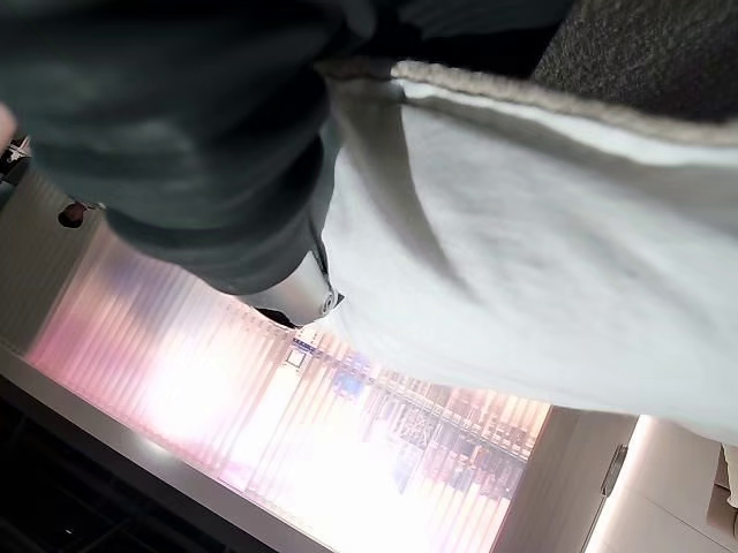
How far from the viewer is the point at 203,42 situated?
0.105m

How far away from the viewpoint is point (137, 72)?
0.348ft

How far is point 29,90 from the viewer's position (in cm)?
11.4

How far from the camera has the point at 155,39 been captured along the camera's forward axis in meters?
0.100

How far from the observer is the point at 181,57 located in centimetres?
10.6

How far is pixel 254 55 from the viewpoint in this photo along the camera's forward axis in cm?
11.1

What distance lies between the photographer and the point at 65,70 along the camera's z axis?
0.107 meters

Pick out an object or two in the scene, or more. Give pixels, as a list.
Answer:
- white cover (531, 264)
